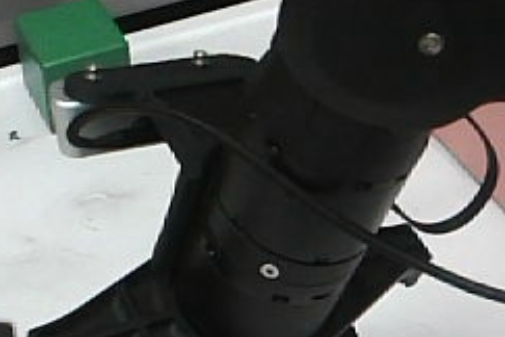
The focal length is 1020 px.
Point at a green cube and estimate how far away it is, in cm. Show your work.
Pixel: (67, 40)
Opposite edges: (23, 79), (118, 26)
Size in pixels = √((118 − 23)² + (79 − 26)²) = 109 px
True size ≈ 6.1 cm
Distance = focal length × true size / size in pixels = 1020 × 6.1 / 109 = 57.1 cm
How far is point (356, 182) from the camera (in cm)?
29.0
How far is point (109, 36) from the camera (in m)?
0.55
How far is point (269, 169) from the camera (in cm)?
29.0
